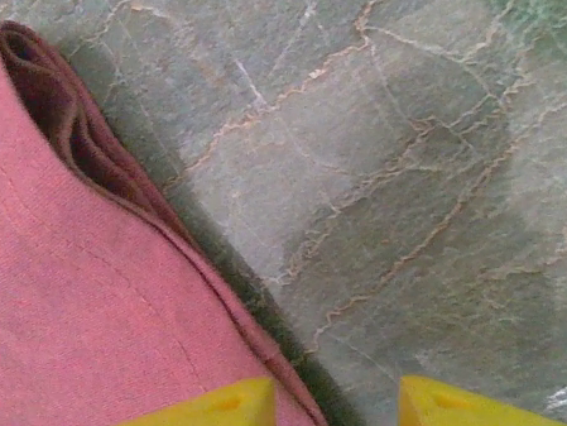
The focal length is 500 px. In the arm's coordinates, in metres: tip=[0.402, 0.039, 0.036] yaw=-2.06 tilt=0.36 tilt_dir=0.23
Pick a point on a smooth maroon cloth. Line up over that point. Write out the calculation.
Smooth maroon cloth: pixel (78, 312)
Going straight down, the gripper lands at: (355, 356)
Gap right in the image: about -0.058 m
Gap up in the image: about 0.011 m
Image right, in the arm's axes = (cos(yaw), sin(yaw)) = (cos(-2.06), sin(-2.06)) = (-0.470, -0.883)
Image up, in the arm's axes = (-sin(yaw), cos(yaw)) = (0.883, -0.470)
Move = gap right * image right + gap up * image up = -0.058 * (-0.470, -0.883) + 0.011 * (0.883, -0.470) = (0.037, 0.046) m
Target = tip + move = (0.402, 0.039) + (0.037, 0.046) = (0.439, 0.085) m
Length of the move = sqrt(0.037^2 + 0.046^2) = 0.059 m
Lined up before moving (within 0.02 m)? 0.059 >= 0.02, so no
